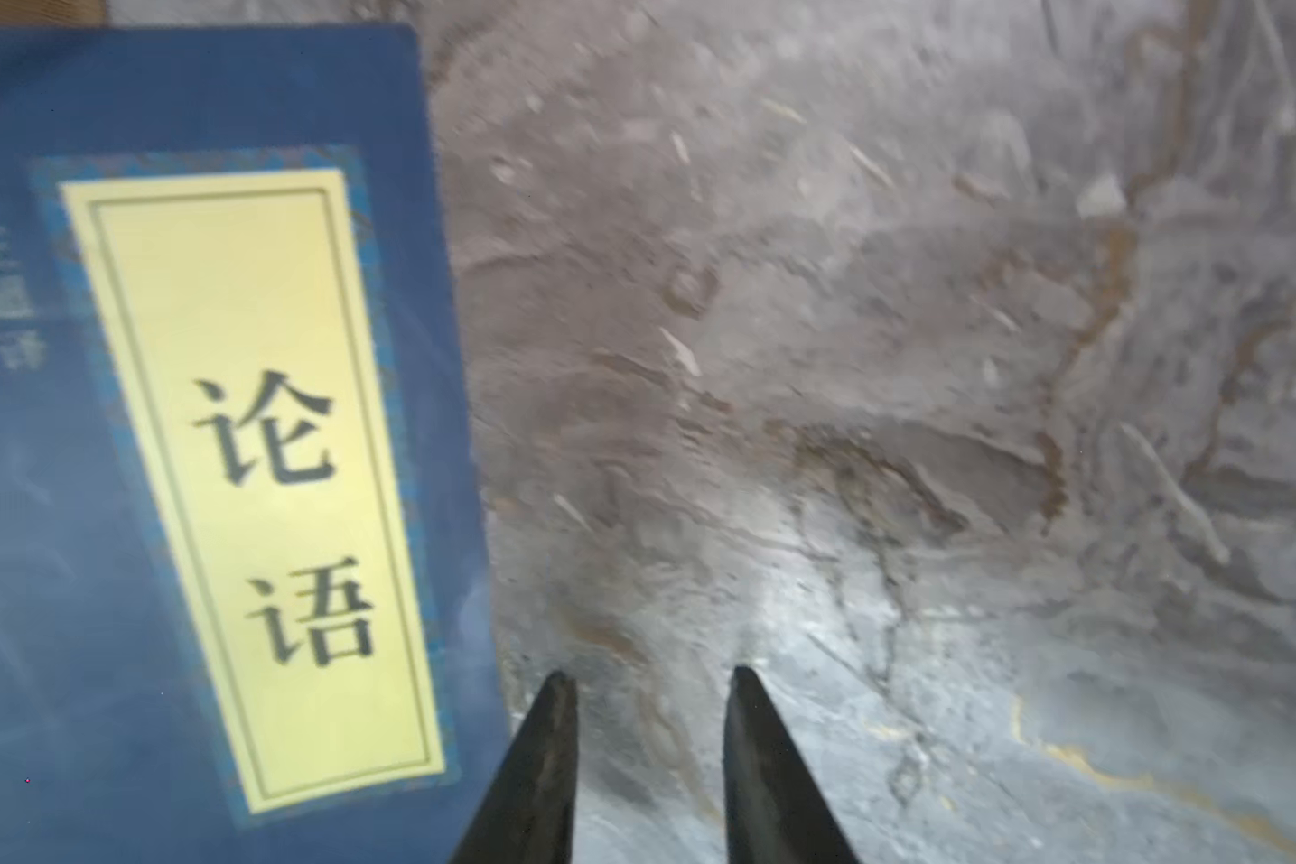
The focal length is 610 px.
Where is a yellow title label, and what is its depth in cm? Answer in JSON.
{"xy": [218, 261], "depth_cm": 7.9}
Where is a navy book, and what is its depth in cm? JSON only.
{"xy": [163, 671], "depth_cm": 9.1}
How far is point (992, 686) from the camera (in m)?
0.115
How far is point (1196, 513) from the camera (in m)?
0.096
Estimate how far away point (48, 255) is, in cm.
7.5
